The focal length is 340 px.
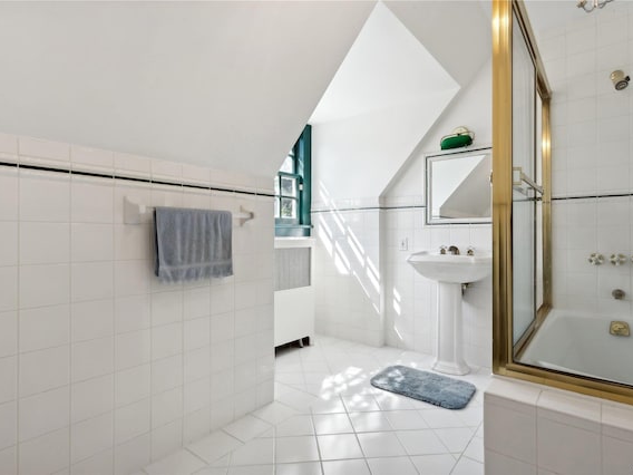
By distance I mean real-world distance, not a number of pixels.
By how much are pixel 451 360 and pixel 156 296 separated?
7.29 feet

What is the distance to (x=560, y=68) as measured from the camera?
2266mm

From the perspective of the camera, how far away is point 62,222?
1.34 meters

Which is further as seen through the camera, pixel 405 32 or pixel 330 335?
pixel 330 335

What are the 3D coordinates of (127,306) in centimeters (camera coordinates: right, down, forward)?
(-85, 31, 153)

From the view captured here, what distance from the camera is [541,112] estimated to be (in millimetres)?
2067

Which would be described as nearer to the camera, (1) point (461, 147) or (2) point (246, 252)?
(2) point (246, 252)

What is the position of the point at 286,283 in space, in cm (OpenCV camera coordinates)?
(-27, 43, 315)

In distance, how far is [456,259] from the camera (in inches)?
98.3

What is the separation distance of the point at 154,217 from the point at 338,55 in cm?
125

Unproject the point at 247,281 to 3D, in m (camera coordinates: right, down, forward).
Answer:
(-0.42, 0.27, 2.08)

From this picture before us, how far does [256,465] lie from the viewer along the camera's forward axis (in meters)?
1.59

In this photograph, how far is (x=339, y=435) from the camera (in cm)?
182

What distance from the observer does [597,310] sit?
215 centimetres

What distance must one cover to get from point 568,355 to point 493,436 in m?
0.98

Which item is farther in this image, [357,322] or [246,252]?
[357,322]

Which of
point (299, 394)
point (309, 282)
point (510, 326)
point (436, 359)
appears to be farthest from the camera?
point (309, 282)

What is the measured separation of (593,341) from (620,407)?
3.92 feet

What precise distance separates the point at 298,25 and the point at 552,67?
1.76 meters

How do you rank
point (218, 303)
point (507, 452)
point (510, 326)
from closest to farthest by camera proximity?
point (507, 452) → point (510, 326) → point (218, 303)

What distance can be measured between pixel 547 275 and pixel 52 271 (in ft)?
8.41

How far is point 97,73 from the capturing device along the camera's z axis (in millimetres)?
1247

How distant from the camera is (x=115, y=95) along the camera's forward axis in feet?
4.39
